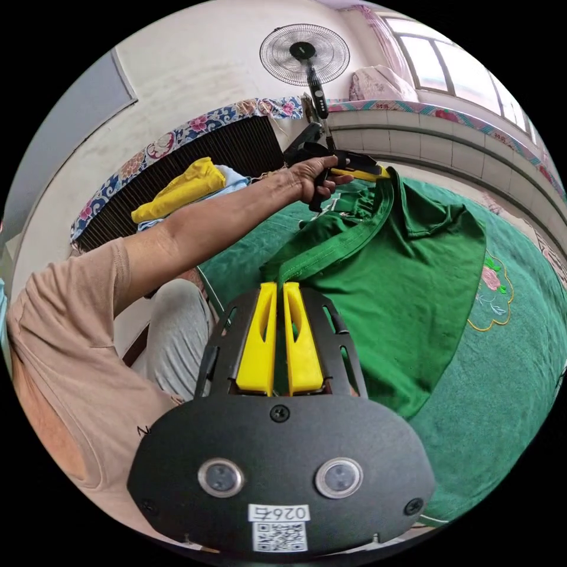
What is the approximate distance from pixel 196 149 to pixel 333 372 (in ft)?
4.364

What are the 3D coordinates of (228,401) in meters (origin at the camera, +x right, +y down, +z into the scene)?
(-0.020, 0.039, 0.047)

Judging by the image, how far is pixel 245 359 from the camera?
0.226ft

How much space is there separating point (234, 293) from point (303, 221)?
367 mm

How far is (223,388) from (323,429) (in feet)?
0.133

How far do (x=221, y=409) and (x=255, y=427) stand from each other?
0.013 metres

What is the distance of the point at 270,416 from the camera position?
44mm

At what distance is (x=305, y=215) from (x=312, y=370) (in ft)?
2.281

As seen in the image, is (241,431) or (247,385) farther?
(247,385)

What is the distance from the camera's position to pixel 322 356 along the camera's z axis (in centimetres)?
7.0

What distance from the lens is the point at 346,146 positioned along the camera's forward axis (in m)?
1.295

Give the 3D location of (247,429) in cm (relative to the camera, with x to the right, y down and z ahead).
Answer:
(-1.2, 4.4, 4.0)

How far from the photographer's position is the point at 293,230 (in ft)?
2.056

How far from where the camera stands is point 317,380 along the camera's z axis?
0.061m

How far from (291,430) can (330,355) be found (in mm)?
38

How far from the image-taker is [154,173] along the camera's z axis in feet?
2.302

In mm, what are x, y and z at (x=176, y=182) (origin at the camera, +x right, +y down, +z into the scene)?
(-561, -537, 646)

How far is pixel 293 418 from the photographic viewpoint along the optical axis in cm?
4.3

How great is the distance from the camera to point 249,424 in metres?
0.041
